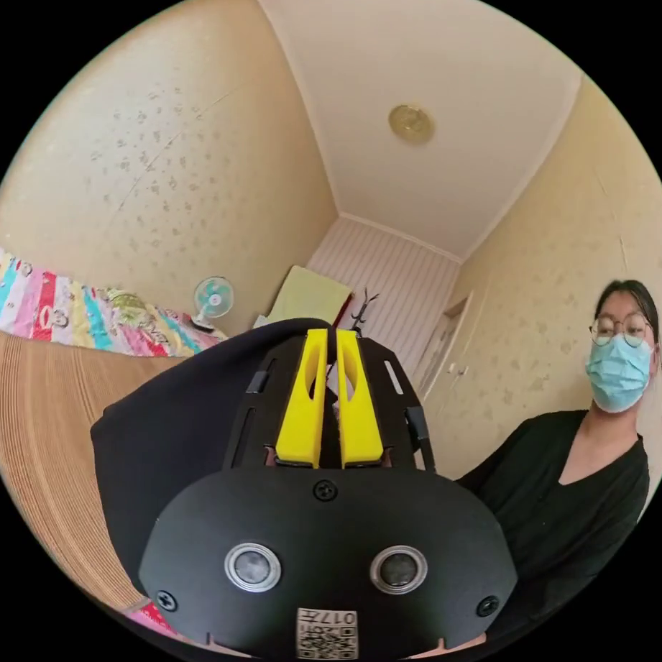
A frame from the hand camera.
Tell me how far into the scene the spot at pixel (398, 305) sits, measured from the camera.
Options: 4.62 m | 2.26 m | 3.23 m | 6.60 m
3.23 m
Find the depth of the spot at pixel (386, 256).
Options: 3.40 m | 2.24 m
3.40 m
What's farther from the viewpoint: the spot at pixel (295, 246) or the spot at pixel (221, 208)?
Options: the spot at pixel (295, 246) | the spot at pixel (221, 208)
the spot at pixel (295, 246)
